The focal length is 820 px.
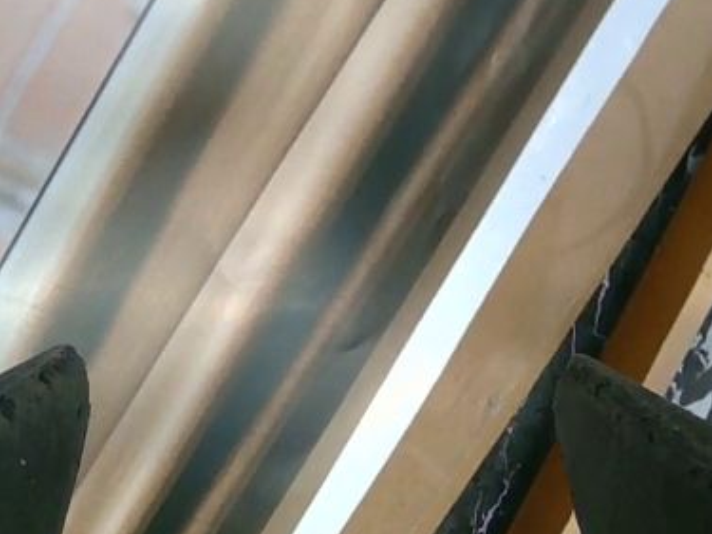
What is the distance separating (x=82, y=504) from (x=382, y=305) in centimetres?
9.8

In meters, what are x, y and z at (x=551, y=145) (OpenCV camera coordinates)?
(0.059, -0.036, 0.248)

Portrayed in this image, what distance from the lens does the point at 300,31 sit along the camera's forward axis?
0.198 meters

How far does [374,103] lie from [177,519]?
0.416 feet

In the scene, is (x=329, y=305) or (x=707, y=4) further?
(x=707, y=4)

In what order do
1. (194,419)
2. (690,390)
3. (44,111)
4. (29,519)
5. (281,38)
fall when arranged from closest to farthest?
(29,519) → (44,111) → (281,38) → (194,419) → (690,390)

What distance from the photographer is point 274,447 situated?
0.237 meters

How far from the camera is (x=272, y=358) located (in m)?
0.226

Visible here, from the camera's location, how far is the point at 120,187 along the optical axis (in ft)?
0.622

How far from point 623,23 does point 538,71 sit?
0.108 ft

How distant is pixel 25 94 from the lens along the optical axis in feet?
0.567

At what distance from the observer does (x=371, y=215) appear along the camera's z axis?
0.740ft

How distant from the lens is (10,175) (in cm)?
17.7

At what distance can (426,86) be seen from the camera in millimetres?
220

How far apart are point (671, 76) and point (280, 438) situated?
6.55 inches

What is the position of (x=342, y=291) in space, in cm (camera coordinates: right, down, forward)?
(-0.4, 0.7, 23.0)

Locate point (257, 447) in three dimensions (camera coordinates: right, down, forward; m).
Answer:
(-0.028, 0.051, 0.234)

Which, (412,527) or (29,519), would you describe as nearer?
(29,519)

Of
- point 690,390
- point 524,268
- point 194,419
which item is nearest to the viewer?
point 194,419

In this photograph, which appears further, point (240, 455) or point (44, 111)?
point (240, 455)

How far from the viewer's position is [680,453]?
97 millimetres

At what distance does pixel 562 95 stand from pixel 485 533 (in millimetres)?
162
